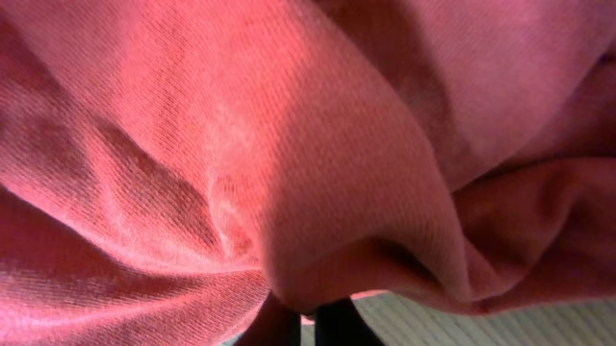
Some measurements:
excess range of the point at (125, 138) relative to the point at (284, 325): 1.3 inches.
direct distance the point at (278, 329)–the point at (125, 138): 2.8 inches.
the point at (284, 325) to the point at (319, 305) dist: 0.4 inches.
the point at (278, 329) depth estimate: 2.3 inches.
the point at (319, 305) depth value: 2.7 inches.
